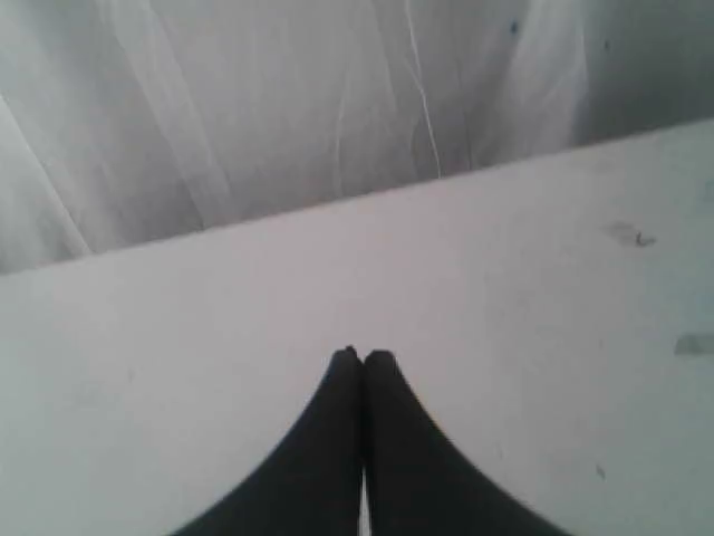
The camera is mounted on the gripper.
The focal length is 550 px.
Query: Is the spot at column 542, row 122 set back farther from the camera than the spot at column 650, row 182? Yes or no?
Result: yes
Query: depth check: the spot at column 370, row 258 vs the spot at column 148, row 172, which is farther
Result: The spot at column 148, row 172 is the more distant one.
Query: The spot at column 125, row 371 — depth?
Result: About 47.2 centimeters.
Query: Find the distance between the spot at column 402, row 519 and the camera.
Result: That's 6.1 centimeters.
